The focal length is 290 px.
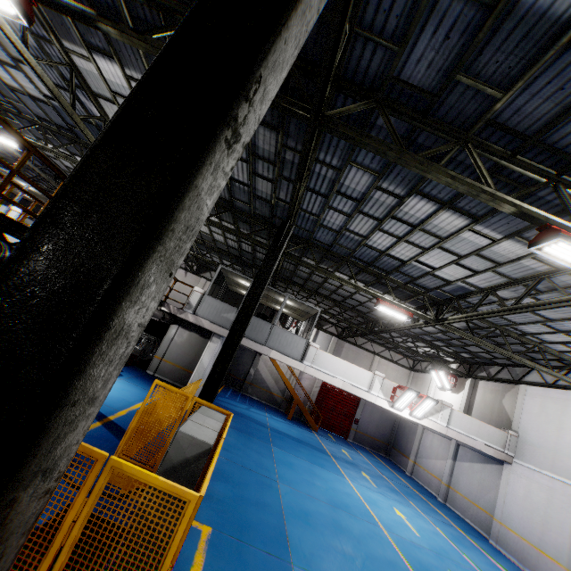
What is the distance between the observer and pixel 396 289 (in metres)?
14.0

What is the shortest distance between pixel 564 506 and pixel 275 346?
45.7ft

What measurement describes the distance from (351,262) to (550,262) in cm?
665

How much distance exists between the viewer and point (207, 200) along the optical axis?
146 centimetres

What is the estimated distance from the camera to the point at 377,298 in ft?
41.6

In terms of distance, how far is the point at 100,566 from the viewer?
8.71ft

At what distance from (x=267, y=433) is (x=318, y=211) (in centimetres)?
1244

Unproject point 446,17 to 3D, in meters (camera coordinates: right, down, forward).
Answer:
(2.36, -3.92, 4.18)

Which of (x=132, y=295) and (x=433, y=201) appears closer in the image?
(x=132, y=295)

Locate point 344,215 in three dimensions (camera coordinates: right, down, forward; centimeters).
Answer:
(204, -241, 982)

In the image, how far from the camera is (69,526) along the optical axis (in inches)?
105

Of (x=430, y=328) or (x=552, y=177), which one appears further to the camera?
(x=430, y=328)

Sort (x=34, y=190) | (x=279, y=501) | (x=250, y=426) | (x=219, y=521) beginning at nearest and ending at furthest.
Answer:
(x=219, y=521), (x=279, y=501), (x=250, y=426), (x=34, y=190)

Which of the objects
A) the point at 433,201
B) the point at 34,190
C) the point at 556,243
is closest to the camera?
the point at 556,243

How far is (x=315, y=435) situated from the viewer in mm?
21078

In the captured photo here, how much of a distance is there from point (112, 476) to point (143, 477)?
4687 millimetres

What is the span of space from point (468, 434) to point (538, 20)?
16.9m

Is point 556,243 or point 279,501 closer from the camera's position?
point 556,243

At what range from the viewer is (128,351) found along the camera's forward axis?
1.33m

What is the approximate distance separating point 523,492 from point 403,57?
61.7ft

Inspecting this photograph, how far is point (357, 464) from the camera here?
17969mm

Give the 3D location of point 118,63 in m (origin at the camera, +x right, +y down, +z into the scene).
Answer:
(-4.46, -5.92, 7.62)

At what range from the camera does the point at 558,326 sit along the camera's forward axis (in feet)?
35.9
